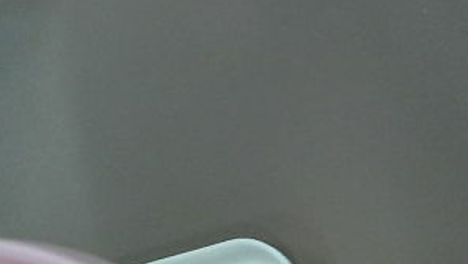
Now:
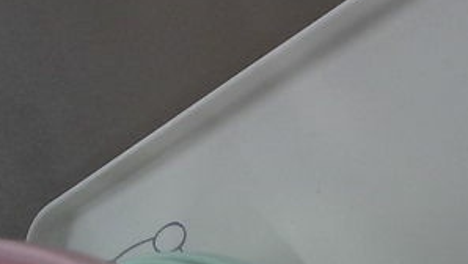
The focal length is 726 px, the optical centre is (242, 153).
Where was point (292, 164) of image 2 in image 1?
out of view
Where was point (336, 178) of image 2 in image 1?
out of view
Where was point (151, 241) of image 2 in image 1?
out of view
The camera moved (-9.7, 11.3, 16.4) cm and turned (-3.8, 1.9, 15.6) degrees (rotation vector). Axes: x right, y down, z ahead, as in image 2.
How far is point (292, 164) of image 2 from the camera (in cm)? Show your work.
Same point in image 1: out of view, so can't triangulate
Depth ≈ 28.7 cm
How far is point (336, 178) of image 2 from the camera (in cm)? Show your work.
Same point in image 1: out of view, so can't triangulate
Depth ≈ 27.9 cm
